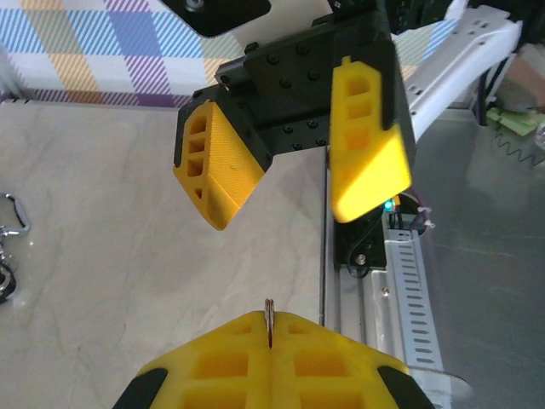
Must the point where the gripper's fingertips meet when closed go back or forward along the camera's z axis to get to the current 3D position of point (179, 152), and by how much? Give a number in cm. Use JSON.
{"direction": "forward", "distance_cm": 7.9}

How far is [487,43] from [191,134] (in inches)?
15.88

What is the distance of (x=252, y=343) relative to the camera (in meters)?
0.073

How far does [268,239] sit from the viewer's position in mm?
487

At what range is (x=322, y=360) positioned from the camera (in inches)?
2.85

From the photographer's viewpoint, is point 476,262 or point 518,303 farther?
point 476,262

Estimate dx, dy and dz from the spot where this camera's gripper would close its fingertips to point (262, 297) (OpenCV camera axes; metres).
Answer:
(-0.007, 0.083, 0.337)

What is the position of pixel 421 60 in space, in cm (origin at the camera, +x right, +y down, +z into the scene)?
(29.5, -27.8, 63.3)

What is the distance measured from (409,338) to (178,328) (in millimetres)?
277

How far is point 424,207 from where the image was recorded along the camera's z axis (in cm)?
51.5

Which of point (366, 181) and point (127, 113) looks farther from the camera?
point (127, 113)

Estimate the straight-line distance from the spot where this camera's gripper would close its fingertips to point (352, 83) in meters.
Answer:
0.102

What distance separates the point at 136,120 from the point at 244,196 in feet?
1.924

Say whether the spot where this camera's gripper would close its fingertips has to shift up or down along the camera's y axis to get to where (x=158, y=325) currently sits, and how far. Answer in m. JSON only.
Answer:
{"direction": "down", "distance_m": 0.112}

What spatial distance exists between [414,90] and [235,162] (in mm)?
309

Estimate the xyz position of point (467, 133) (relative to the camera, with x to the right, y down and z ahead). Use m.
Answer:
(0.382, -0.138, 0.631)

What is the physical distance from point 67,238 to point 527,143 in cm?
79.5

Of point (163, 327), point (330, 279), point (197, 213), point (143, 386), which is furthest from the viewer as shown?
point (197, 213)

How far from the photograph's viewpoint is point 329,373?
0.241 feet

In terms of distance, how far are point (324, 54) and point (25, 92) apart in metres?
0.913

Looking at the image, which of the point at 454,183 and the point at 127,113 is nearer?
the point at 454,183

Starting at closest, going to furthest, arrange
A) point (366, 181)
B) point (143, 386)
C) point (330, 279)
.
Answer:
1. point (143, 386)
2. point (366, 181)
3. point (330, 279)

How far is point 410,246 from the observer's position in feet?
1.555

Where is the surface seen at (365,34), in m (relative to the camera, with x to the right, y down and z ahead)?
(0.042, -0.073, 0.141)

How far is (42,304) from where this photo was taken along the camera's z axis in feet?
1.409

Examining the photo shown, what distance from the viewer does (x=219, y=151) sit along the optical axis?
167 mm

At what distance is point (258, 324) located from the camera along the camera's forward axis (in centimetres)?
8.3
